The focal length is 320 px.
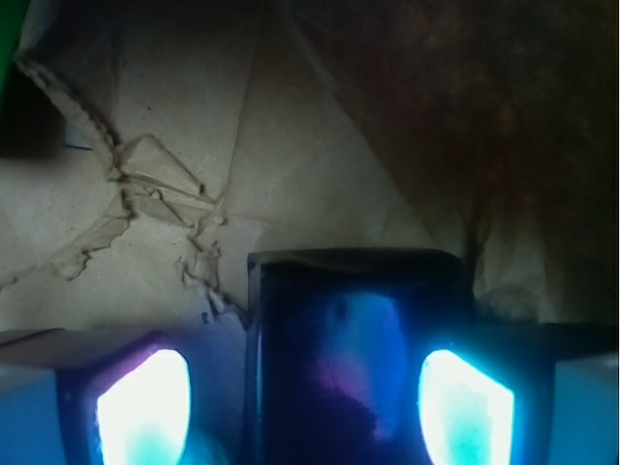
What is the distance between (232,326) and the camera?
9.0 centimetres

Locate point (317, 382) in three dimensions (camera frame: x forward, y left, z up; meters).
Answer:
(0.075, -0.005, -0.035)

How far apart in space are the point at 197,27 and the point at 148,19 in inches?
0.51

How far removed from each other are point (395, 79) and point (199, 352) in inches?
3.73

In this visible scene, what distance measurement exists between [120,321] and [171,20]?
0.273 feet

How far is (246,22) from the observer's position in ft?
0.28

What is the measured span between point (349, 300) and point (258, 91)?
62 millimetres

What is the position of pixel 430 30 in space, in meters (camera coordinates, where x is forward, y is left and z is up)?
(0.086, -0.038, 0.058)

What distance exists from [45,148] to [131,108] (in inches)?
1.02

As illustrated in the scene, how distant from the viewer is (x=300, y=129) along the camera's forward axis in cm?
9.0

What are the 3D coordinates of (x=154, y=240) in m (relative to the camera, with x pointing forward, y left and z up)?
(0.086, 0.038, -0.001)

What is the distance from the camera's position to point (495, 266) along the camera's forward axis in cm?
9.4

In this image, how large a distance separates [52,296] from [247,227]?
0.184ft

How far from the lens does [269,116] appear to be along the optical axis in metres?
0.09

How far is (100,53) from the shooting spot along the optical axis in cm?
7.8

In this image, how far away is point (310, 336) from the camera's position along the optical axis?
0.07 meters

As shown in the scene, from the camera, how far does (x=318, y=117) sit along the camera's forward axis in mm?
91

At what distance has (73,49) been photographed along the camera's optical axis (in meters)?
0.07
